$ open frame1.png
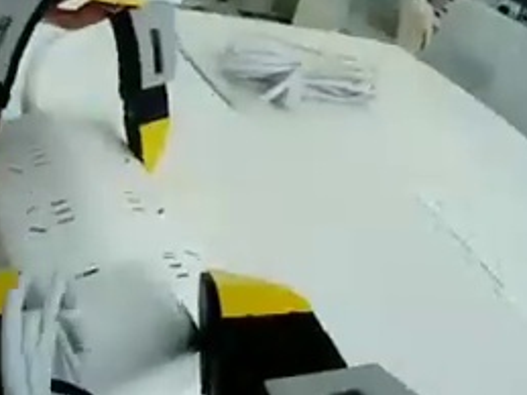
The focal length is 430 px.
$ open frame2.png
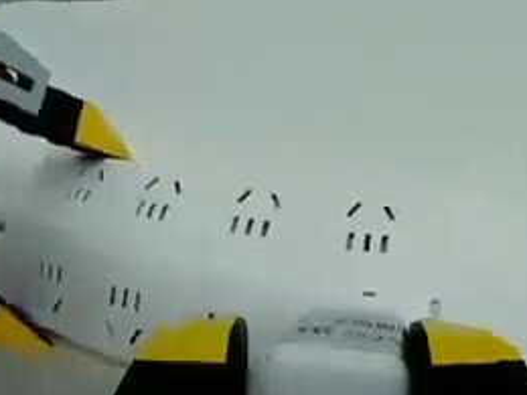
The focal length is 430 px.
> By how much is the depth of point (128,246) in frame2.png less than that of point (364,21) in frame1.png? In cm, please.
175.0 cm
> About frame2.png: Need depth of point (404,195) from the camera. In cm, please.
Approx. 18.9 cm
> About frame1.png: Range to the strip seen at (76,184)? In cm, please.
Approx. 20.3 cm
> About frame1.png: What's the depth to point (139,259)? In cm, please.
Approx. 17.8 cm
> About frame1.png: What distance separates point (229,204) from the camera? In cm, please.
Approx. 29.6 cm
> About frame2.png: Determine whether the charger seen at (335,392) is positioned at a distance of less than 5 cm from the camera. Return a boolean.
False
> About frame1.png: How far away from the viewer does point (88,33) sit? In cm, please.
Approx. 43.3 cm
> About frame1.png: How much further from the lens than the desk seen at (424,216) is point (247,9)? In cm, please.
Approx. 307.2 cm
